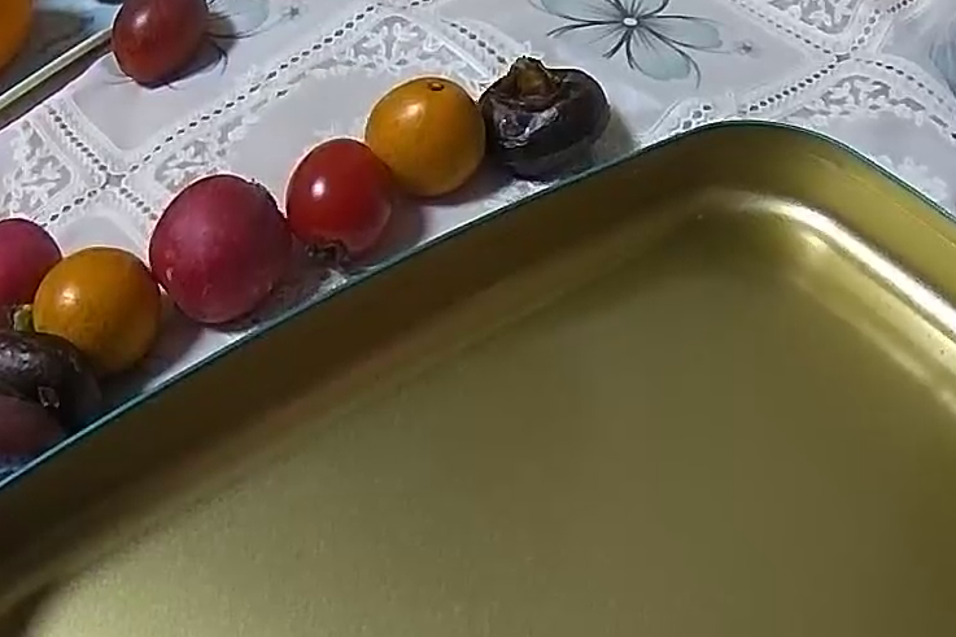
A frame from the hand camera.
To be in the horizontal centre of the wrist-camera image, the gold tray at (707, 420) would need to be nudged to the left.
Vertical direction of the gold tray at (707, 420) from the dark red tomato at (339, 192) in the frame: down
To place the gold tray at (707, 420) at the dark red tomato at (339, 192), the robot would have to move it horizontally to the left in the image.
